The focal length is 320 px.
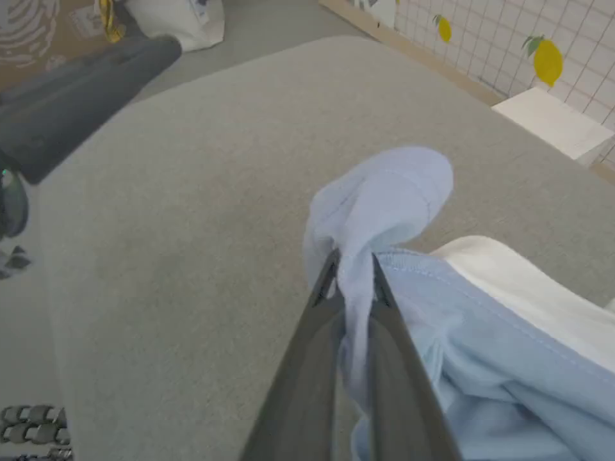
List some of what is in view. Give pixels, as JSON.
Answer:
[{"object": "garment", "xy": [492, 364]}]

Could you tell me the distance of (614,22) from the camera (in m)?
0.53

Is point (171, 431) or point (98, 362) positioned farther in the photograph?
point (98, 362)

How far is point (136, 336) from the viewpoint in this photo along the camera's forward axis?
24.9 centimetres

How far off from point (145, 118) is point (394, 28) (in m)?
1.04

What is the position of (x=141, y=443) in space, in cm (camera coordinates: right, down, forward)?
(-10.6, 13.6, 20.7)

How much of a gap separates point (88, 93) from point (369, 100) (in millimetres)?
315

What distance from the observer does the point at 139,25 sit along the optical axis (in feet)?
4.16

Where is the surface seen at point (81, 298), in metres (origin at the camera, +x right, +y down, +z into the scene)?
(-0.188, 0.056, 0.277)

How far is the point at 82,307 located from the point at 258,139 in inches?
8.82

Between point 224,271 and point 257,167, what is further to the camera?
point 257,167

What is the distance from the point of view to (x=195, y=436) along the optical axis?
0.658ft

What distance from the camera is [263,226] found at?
28.2 centimetres

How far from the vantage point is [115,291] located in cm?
27.4

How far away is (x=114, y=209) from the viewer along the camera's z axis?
32.6 centimetres

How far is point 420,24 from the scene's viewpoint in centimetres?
97.9

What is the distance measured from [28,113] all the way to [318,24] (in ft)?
5.01

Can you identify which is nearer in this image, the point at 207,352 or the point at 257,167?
the point at 207,352
